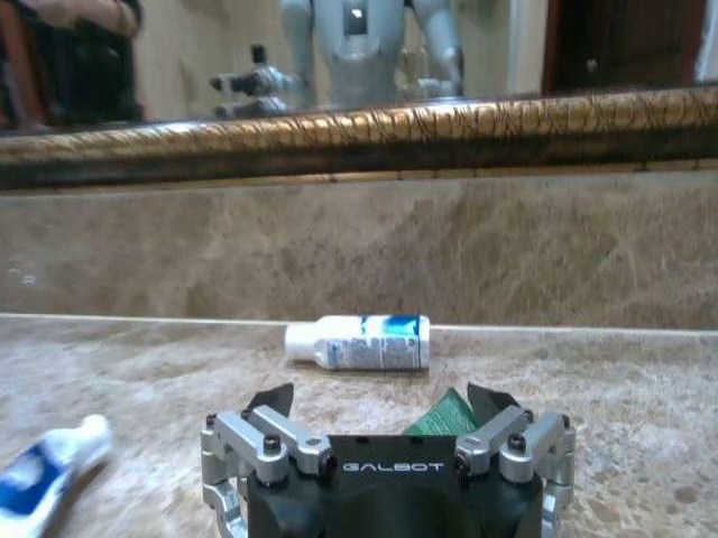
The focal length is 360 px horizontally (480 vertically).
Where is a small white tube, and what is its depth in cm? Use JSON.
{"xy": [359, 341], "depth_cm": 34.1}
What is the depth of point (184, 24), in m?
2.213
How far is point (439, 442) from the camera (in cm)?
13.7
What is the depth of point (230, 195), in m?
0.410
